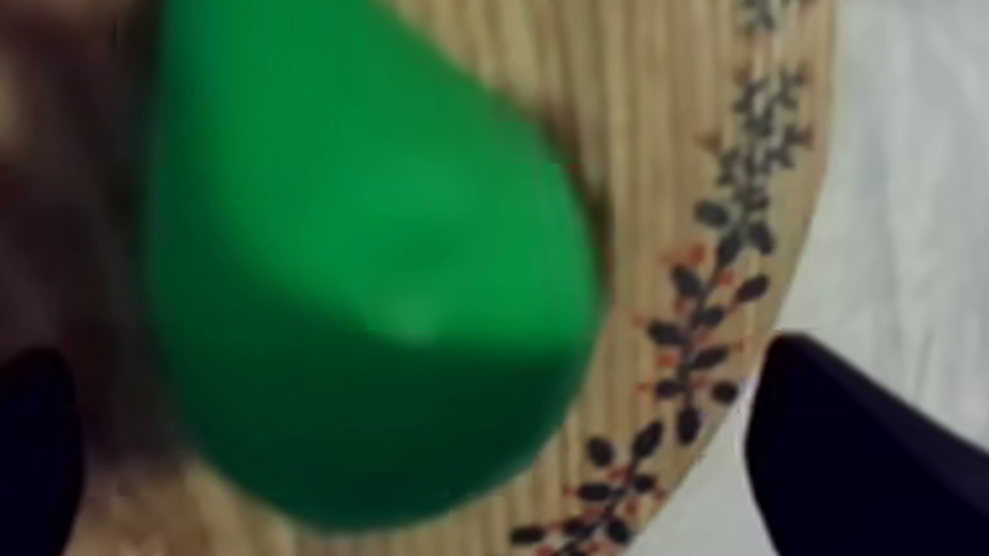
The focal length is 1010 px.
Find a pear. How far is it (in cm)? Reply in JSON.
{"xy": [367, 271], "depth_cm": 12.3}
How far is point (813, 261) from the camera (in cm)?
22.3
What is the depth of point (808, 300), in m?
0.226
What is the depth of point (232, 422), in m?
0.131
